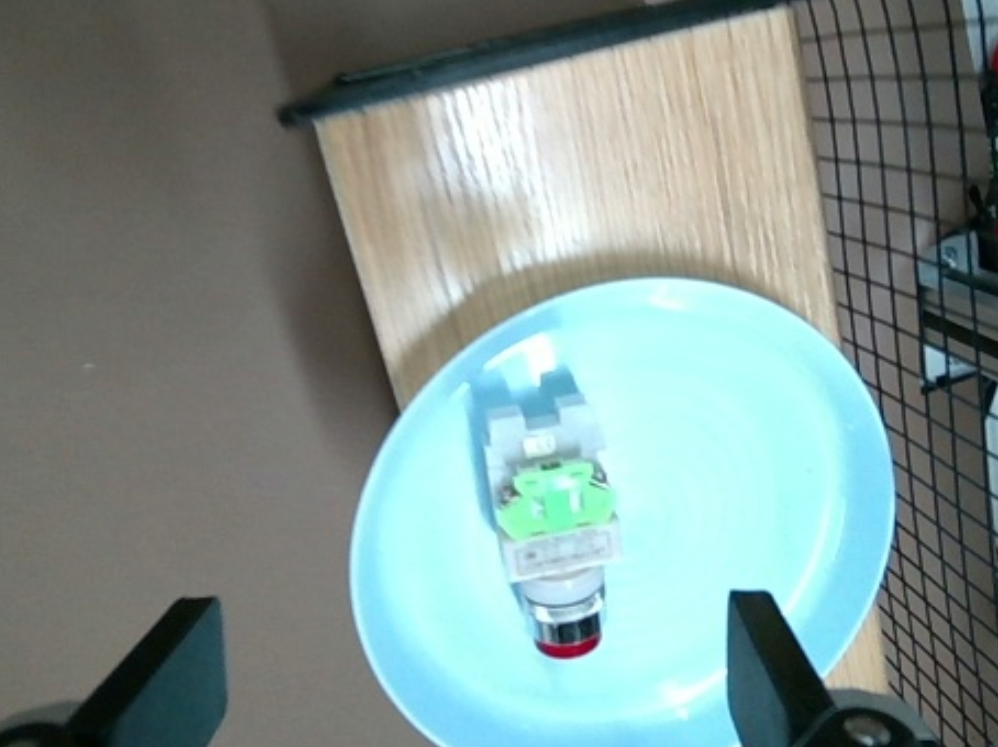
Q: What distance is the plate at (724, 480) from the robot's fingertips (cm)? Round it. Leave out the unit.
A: 16
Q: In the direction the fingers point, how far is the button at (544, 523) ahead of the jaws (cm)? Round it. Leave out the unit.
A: 9
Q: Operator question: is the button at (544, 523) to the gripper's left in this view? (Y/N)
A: N.
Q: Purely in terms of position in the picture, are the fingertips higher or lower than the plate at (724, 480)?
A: Lower.
